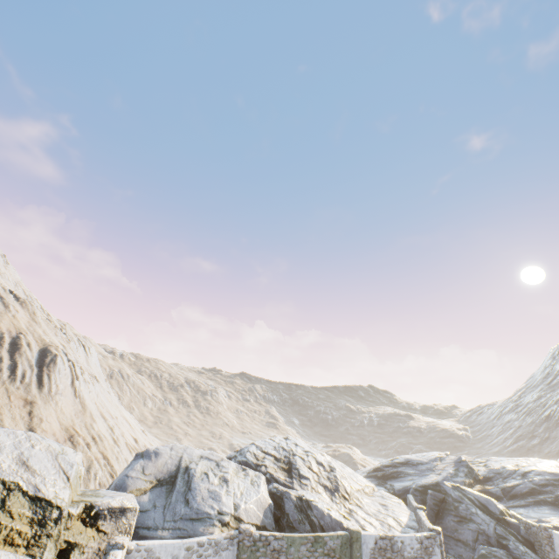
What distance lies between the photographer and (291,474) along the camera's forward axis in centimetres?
2311

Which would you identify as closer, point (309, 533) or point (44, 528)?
point (44, 528)

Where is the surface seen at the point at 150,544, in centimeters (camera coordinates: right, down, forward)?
(-556, 1143, 1205)

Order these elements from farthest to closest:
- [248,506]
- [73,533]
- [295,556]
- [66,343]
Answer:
1. [66,343]
2. [248,506]
3. [295,556]
4. [73,533]

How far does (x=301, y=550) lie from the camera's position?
47.8 feet

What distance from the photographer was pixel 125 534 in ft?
42.2

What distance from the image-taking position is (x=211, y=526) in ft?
47.4

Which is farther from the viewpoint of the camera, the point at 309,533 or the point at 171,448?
the point at 171,448

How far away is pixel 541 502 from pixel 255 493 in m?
30.1

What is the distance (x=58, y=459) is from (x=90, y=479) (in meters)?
17.7

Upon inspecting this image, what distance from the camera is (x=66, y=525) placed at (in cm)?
1104

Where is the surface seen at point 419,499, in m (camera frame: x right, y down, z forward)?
(13.50, 21.15, 26.91)

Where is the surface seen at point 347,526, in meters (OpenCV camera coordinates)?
(3.89, 14.19, 16.08)

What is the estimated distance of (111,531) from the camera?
12.4m

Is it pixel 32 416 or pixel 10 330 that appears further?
pixel 10 330

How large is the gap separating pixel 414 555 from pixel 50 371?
1547 inches

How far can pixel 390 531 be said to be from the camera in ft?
66.5

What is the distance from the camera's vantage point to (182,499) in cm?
1577

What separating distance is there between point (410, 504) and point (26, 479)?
2917 cm

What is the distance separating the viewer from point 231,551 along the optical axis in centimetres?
1361

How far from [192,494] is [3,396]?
2436cm

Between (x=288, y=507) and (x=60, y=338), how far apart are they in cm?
4297

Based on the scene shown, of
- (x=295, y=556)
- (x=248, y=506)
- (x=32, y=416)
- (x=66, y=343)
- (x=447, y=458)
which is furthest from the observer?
(x=66, y=343)
